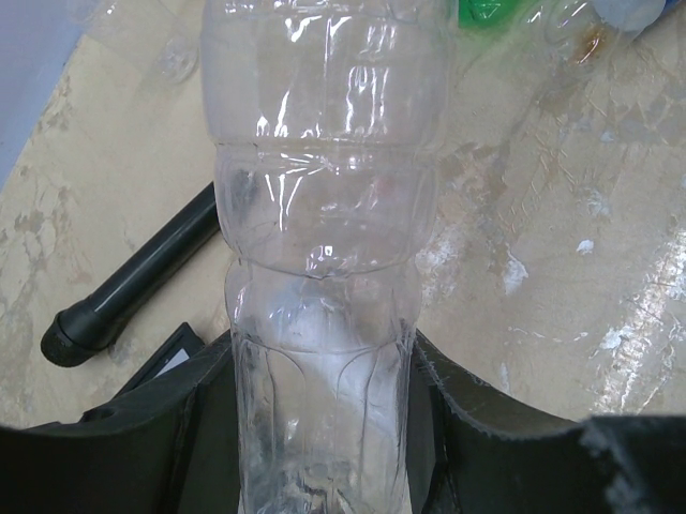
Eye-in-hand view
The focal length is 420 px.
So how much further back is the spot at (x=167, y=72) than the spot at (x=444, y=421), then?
About 14.0 inches.
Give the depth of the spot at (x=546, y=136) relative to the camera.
About 11.4 inches.
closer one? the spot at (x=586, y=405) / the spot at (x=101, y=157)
The spot at (x=586, y=405).
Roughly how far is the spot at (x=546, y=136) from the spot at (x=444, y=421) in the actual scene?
About 10.7 inches.
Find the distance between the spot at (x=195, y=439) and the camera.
About 3.2 inches.
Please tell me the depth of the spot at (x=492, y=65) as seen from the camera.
About 12.3 inches.
